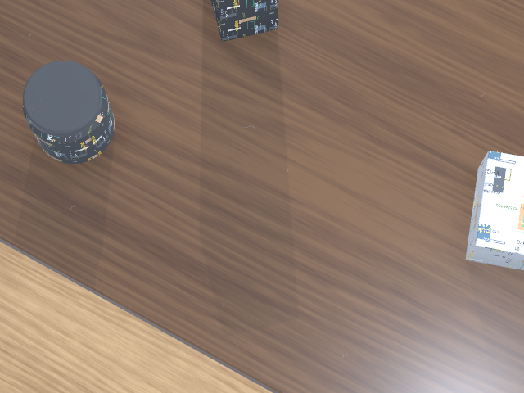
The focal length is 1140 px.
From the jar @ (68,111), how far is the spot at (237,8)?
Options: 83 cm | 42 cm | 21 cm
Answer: 21 cm
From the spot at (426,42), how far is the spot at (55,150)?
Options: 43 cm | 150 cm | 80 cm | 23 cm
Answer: 43 cm
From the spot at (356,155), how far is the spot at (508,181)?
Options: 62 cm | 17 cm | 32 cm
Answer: 17 cm
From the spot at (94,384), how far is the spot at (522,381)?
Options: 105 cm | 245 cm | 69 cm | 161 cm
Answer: 105 cm
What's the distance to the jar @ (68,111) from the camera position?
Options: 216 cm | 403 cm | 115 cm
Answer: 115 cm
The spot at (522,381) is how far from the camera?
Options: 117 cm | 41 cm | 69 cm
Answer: 117 cm
